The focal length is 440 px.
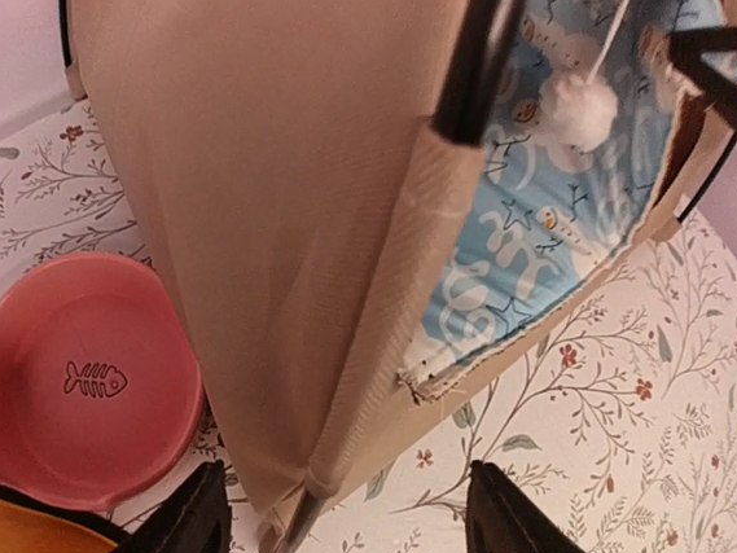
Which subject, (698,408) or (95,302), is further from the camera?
(698,408)

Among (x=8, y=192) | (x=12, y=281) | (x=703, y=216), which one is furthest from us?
(x=703, y=216)

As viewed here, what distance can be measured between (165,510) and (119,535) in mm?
158

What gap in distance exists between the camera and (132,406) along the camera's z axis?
0.640 ft

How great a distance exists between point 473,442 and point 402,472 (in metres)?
0.046

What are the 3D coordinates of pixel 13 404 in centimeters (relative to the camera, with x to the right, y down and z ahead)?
(-18.5, 7.0, 17.3)

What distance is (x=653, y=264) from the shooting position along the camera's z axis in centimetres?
34.1

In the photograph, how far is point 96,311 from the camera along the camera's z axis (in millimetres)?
210

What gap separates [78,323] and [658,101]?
30.9cm

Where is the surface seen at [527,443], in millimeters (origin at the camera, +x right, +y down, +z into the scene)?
(97, 101, 243)

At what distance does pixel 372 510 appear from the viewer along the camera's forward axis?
8.18 inches

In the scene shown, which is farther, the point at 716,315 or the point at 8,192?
the point at 716,315

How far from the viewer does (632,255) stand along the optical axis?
13.29 inches

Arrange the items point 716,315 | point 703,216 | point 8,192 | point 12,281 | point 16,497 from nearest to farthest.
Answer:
point 16,497 → point 12,281 → point 8,192 → point 716,315 → point 703,216

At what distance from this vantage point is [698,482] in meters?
0.251

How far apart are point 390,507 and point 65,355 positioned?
0.191m

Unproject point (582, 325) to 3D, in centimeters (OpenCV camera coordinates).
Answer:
(15.4, 3.6, 29.2)

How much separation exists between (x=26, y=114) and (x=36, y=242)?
14.3 centimetres

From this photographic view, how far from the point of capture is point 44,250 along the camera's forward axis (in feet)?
0.746

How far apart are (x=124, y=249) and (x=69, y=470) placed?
13.5 cm

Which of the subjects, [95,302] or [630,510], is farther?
[630,510]

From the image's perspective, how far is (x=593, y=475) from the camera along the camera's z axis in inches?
9.46

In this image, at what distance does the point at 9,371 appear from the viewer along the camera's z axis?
17.7 centimetres
